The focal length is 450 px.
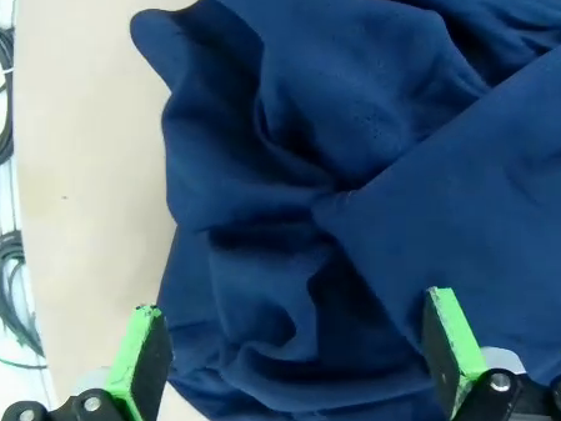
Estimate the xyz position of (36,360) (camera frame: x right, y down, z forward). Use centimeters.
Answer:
(-34.5, 21.0, 55.5)

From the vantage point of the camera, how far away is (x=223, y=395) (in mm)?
279

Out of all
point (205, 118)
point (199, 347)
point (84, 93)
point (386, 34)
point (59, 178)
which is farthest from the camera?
point (59, 178)

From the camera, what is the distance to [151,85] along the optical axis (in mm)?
271

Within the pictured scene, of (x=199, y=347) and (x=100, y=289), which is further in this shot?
(x=100, y=289)

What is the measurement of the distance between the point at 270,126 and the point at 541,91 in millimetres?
83

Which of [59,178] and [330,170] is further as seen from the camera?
[59,178]

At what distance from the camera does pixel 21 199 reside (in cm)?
31.8

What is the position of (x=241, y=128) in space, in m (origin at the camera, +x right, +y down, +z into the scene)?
(-0.013, -0.027, 0.149)

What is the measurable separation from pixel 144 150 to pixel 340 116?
187mm

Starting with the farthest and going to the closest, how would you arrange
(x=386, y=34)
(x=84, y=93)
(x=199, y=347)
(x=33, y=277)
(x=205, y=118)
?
(x=33, y=277) > (x=84, y=93) > (x=199, y=347) > (x=205, y=118) > (x=386, y=34)

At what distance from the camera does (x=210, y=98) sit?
0.148m

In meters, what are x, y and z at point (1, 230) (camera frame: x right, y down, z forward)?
(-0.360, 0.026, 0.513)

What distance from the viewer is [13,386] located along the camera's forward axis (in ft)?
1.928

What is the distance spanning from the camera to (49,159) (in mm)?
302

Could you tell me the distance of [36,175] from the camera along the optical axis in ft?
1.013

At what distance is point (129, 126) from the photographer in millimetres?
281

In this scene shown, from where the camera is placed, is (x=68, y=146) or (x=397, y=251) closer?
(x=397, y=251)

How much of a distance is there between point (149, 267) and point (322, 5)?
0.231 metres

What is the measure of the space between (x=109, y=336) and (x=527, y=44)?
335 millimetres

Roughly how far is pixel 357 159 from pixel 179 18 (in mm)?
81

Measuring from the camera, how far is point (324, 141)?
137mm

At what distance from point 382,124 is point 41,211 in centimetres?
28.6
